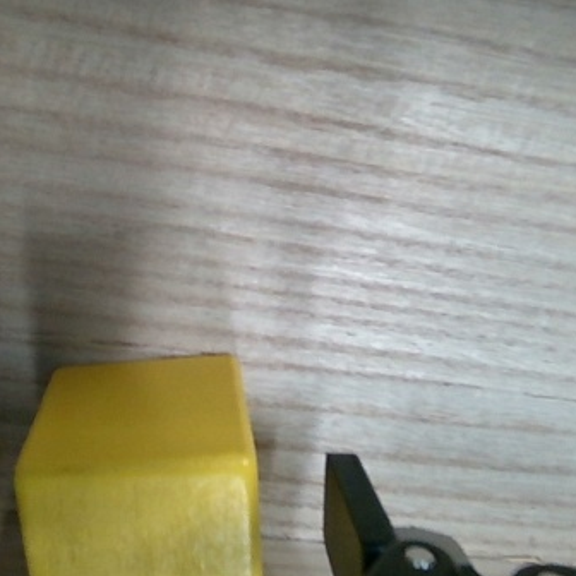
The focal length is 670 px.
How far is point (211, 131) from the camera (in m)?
0.160
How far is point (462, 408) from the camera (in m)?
0.182
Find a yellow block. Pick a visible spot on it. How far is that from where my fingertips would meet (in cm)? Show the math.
Where the fingertips would meet: pixel (162, 477), depth ≈ 16.4 cm
Yellow block: pixel (136, 472), depth ≈ 13.2 cm
Ahead = object depth - fingertip depth = 13.2 - 16.4 = -3.2 cm
Right of the fingertips ≈ -0.3 cm
Down from the fingertips ≈ -1.3 cm
Straight-line distance = sqrt(ahead^2 + right^2 + down^2) = sqrt((-3.2)^2 + (-0.3)^2 + (-1.3)^2) = 3.5 cm
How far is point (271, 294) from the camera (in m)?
0.172
